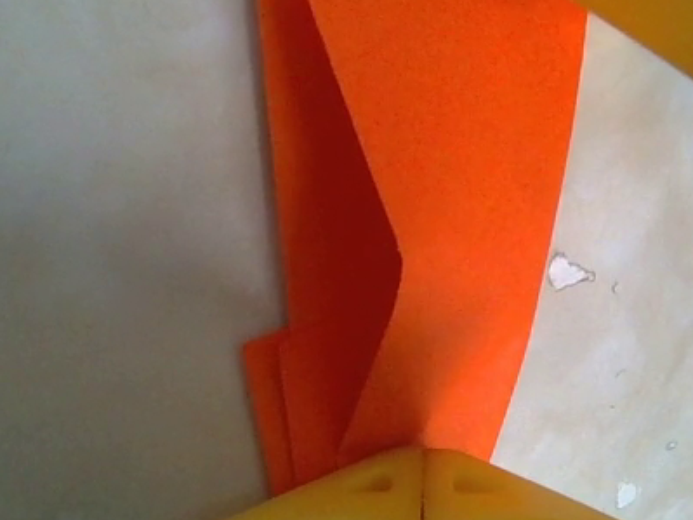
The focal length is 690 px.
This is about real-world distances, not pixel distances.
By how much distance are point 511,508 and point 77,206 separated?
2.11 inches

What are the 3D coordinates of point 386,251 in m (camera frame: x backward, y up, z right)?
(-0.083, 0.001, 0.005)

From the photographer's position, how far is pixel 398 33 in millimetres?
77

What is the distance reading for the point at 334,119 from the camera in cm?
7.6

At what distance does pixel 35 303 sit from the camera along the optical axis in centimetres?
6.4

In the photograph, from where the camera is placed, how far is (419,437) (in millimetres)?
91

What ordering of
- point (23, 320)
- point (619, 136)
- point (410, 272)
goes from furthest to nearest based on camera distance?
point (619, 136) > point (410, 272) > point (23, 320)

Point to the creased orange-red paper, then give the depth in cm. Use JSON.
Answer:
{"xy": [447, 126], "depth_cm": 8.4}

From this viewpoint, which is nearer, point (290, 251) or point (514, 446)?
point (290, 251)

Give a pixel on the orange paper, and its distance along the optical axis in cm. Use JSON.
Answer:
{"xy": [447, 73], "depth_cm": 8.2}

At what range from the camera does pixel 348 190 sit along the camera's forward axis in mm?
79

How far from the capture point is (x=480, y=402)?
0.319ft

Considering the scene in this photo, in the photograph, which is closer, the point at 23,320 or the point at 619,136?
the point at 23,320

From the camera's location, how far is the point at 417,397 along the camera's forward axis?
0.294ft

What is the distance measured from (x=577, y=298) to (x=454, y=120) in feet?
0.137

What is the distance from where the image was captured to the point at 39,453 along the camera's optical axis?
0.068 m

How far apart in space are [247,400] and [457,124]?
0.042 meters

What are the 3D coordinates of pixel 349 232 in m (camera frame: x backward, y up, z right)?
(-0.080, 0.003, 0.001)
